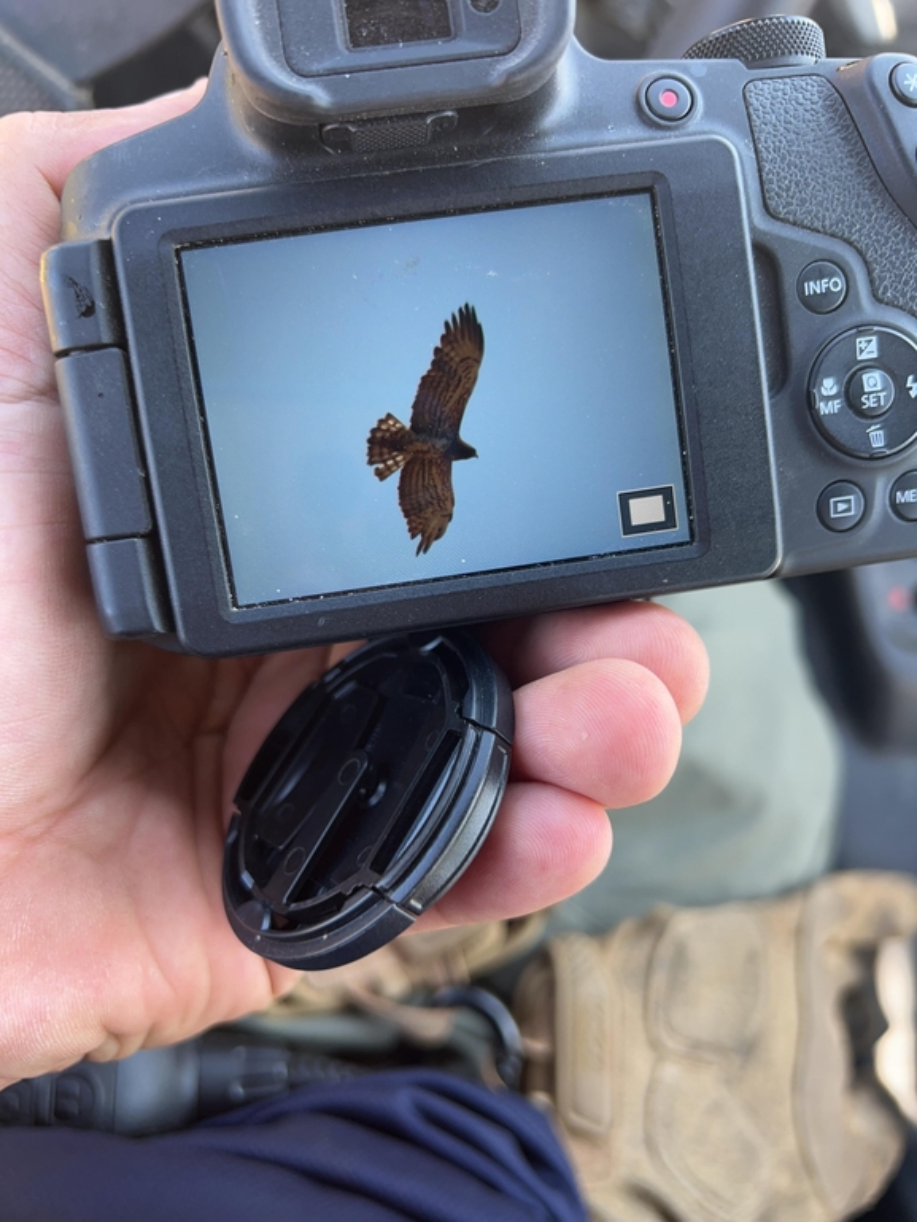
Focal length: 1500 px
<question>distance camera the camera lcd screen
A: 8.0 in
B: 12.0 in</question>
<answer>A: 8.0 in</answer>
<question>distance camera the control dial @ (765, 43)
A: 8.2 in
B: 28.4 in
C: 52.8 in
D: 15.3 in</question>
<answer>A: 8.2 in</answer>
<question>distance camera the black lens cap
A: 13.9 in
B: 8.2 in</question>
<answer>B: 8.2 in</answer>
